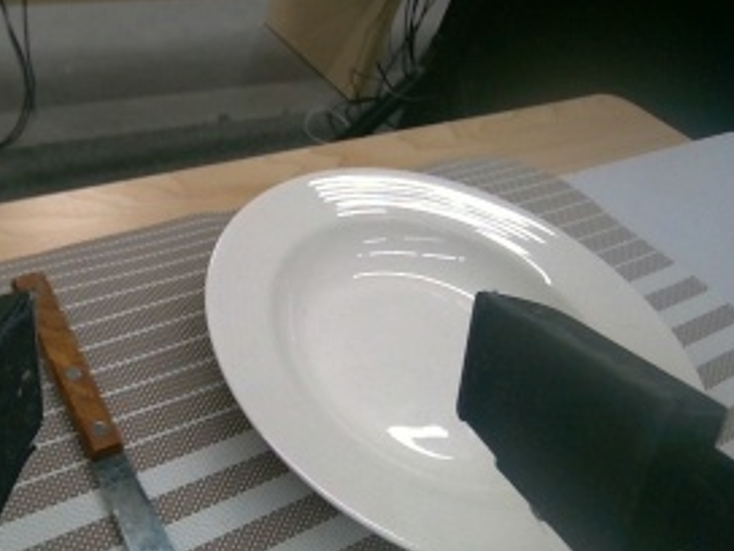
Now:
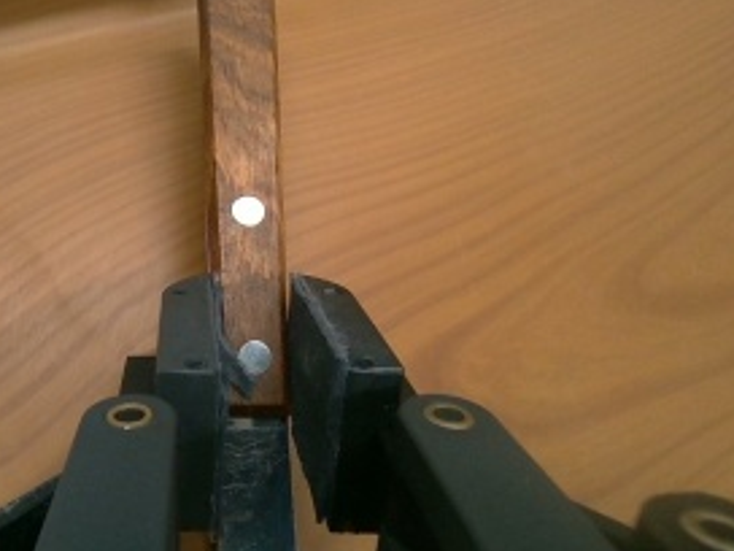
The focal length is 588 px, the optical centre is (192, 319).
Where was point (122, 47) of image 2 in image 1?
out of view
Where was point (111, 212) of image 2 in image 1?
out of view
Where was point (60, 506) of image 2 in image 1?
on the gripper
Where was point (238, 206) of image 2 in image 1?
out of view
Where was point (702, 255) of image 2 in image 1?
out of view
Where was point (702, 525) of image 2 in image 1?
on the gripper
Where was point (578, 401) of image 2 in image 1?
out of view
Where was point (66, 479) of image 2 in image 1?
on the gripper
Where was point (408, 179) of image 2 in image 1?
out of view
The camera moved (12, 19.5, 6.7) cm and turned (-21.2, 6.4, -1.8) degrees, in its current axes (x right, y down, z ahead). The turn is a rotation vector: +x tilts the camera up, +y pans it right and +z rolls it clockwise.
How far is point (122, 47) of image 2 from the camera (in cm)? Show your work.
Same point in image 1: out of view, so can't triangulate
Depth ≈ 13.7 cm
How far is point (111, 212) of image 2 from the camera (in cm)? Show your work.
Same point in image 1: out of view, so can't triangulate
Depth ≈ 12.3 cm
